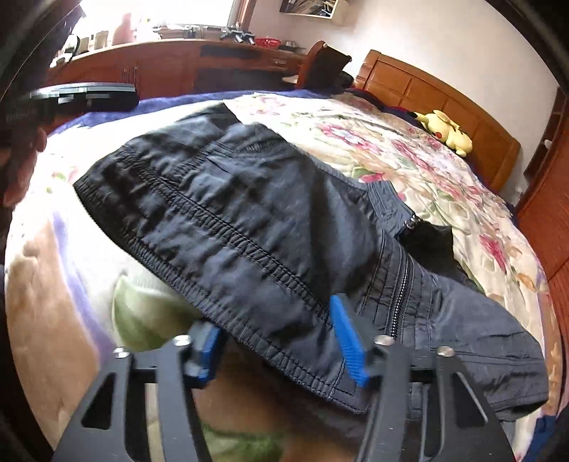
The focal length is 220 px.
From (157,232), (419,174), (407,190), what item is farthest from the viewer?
(419,174)

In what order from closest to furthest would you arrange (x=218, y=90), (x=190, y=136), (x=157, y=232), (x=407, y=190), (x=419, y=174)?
(x=157, y=232), (x=190, y=136), (x=407, y=190), (x=419, y=174), (x=218, y=90)

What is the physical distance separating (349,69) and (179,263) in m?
2.038

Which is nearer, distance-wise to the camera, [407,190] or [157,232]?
[157,232]

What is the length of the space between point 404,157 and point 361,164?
33.2cm

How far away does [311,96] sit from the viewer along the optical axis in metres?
0.982

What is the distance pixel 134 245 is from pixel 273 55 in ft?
5.536

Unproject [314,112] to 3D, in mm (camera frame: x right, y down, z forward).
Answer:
(128, -523, 770)

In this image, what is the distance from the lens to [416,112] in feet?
3.549

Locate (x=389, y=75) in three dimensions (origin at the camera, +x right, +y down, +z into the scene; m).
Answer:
(0.810, -1.275, 1.177)

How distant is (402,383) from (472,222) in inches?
29.92

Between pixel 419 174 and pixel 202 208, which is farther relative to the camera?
pixel 419 174

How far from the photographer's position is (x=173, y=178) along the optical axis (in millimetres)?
112

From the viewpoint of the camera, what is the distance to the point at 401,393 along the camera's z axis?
0.044 m

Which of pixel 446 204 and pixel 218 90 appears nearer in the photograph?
pixel 446 204

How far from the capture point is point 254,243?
11.5 cm

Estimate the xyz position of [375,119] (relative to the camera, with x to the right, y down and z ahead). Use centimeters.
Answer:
(51.5, -68.9, 101.8)

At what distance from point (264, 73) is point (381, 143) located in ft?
3.541

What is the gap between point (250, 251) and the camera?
11.2cm

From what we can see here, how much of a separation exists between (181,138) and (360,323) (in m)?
0.151

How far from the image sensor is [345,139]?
61.9 cm

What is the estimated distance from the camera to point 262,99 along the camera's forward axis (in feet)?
2.425

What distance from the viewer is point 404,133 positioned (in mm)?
1022
